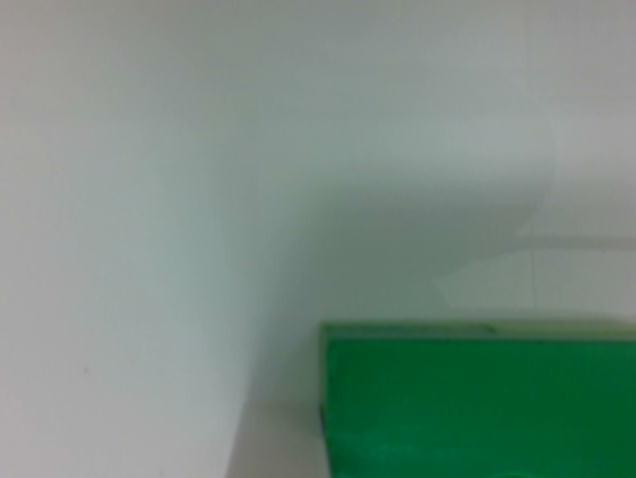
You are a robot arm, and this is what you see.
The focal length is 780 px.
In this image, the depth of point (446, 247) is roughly 15 cm.
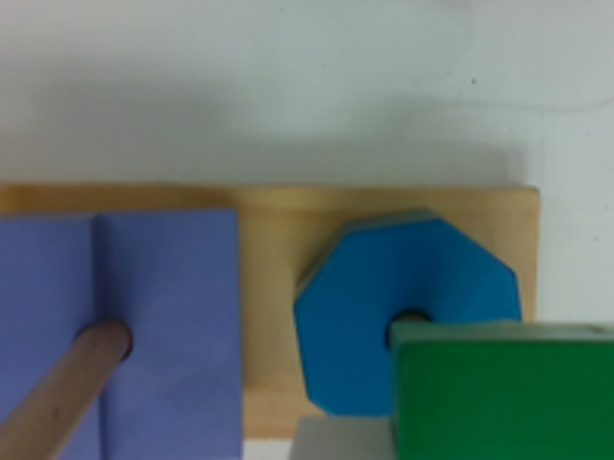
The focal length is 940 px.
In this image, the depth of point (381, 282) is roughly 29 cm.
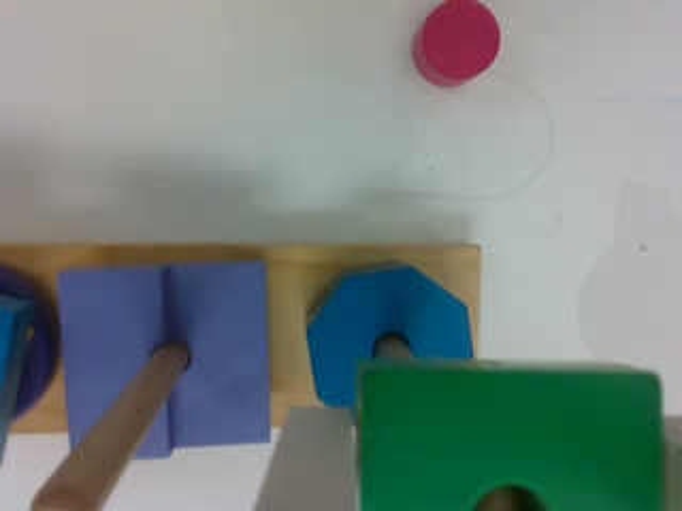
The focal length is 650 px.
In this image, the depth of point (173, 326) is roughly 27 cm.
